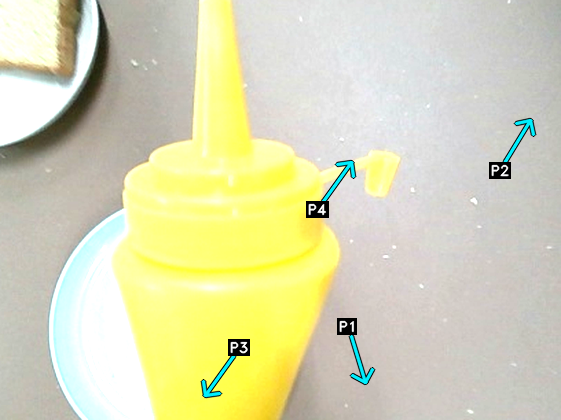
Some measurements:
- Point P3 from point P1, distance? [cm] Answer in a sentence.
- A string stretched from point P3 to point P1 would measure 32.9 centimetres.
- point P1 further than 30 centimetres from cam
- Yes.
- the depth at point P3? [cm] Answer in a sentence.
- Point P3 sits 8.8 centimetres from the camera.
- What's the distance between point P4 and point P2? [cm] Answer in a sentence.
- The estimated distance from point P2 to point P4 is 13.8 centimetres.
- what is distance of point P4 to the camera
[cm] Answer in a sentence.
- The distance from the camera to point P4 comes out to 42.3 centimetres.
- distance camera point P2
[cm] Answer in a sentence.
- In camera coordinates, point P2 has a depth of 40.8 centimetres.
